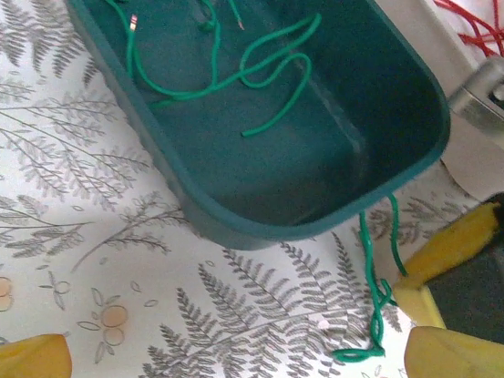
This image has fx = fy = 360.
- In this picture, how far from the camera is the teal tray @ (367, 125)?
- 9.5 inches.
- Which way, and how far, should the hand shift sideways to be centered on the teal tray?
- Right: 3.6 inches.
